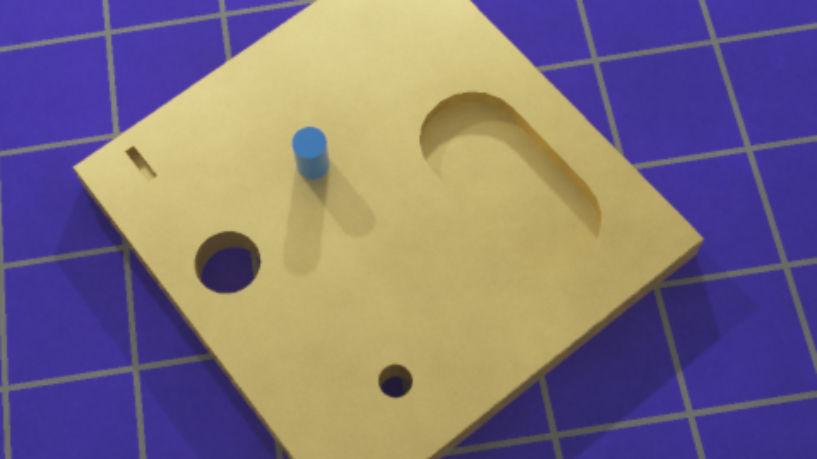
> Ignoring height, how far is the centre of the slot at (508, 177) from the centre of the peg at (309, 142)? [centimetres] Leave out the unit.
8
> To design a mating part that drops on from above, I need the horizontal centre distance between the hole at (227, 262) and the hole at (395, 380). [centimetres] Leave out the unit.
8
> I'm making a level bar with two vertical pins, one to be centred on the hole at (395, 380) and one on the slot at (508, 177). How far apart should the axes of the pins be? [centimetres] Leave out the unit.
10
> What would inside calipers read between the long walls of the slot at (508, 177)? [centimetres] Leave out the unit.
4
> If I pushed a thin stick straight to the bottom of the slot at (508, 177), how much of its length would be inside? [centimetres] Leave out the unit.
1
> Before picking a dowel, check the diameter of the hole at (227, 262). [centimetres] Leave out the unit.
3
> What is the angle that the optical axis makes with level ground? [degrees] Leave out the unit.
68
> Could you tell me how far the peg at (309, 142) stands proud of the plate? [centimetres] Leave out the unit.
2
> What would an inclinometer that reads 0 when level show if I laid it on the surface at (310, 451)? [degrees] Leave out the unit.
0
